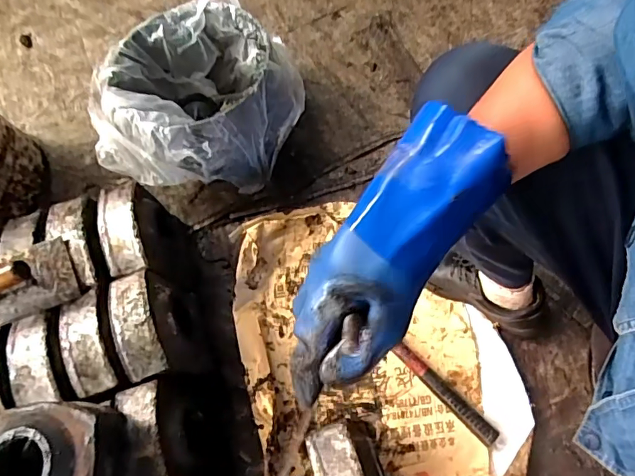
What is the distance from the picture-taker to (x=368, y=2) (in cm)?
103.1

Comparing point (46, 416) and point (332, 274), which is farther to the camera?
point (46, 416)

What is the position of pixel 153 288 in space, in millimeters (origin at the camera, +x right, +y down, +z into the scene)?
(-242, 78, 730)

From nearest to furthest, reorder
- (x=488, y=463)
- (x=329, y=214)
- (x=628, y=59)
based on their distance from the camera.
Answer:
(x=628, y=59) < (x=488, y=463) < (x=329, y=214)

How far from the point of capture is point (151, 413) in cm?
65.2

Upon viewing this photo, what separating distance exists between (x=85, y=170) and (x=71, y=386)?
0.50 metres

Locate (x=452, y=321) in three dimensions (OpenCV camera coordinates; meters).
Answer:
(0.239, 0.148, 0.787)

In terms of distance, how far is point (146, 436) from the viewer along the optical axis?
63.5 centimetres

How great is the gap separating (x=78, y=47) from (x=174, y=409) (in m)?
0.90

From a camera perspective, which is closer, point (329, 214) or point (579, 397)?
point (579, 397)

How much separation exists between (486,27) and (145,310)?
2.779 feet

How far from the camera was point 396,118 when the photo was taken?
91.9 cm

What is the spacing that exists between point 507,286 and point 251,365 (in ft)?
1.42

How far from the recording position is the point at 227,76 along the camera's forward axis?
1.00 metres

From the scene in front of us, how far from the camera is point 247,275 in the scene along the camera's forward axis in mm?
841

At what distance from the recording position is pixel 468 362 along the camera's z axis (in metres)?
0.75

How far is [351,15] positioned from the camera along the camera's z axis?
3.393 feet

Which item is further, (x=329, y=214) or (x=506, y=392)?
(x=329, y=214)

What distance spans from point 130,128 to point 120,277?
258 millimetres

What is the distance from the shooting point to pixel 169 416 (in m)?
0.67

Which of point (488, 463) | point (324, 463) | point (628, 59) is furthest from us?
point (488, 463)

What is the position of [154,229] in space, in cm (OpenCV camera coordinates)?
(-25.9, -1.1, 78.9)

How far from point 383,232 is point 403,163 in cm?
5.4
